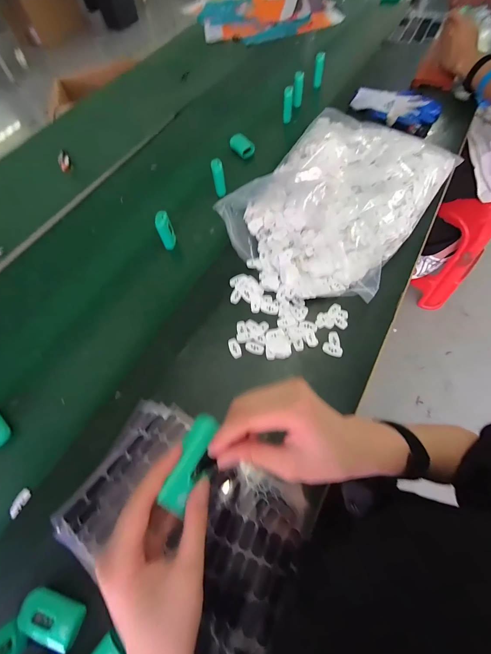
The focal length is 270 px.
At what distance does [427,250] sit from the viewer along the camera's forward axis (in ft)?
3.51

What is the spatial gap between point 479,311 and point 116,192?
1.42 m

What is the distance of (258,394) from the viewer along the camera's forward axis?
0.21 meters

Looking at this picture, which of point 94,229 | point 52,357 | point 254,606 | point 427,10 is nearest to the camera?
point 254,606

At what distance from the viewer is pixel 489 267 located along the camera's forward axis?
1.25m

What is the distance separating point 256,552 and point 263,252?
461 mm

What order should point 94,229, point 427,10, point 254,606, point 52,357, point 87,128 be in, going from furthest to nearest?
point 427,10, point 87,128, point 94,229, point 52,357, point 254,606

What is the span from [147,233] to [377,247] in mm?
518

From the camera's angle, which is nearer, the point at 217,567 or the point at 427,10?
the point at 217,567

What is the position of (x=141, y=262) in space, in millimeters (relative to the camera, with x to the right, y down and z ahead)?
(-256, -160, 676)

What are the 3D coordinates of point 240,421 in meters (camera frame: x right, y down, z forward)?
(-0.004, 0.069, 0.200)

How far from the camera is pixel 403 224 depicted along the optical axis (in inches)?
19.49

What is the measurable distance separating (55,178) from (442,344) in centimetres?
148.5

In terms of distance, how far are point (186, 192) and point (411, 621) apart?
834 mm

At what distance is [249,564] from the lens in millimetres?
328

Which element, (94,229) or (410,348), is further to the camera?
(410,348)

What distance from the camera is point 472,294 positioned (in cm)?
119.0

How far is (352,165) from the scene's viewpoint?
57.2cm

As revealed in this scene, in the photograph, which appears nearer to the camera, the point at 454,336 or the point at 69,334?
the point at 69,334

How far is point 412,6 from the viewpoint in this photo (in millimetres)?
1005

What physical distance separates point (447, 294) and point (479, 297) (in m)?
0.13

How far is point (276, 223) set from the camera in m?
0.55

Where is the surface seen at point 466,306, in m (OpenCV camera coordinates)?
(0.954, -0.090, 1.189)
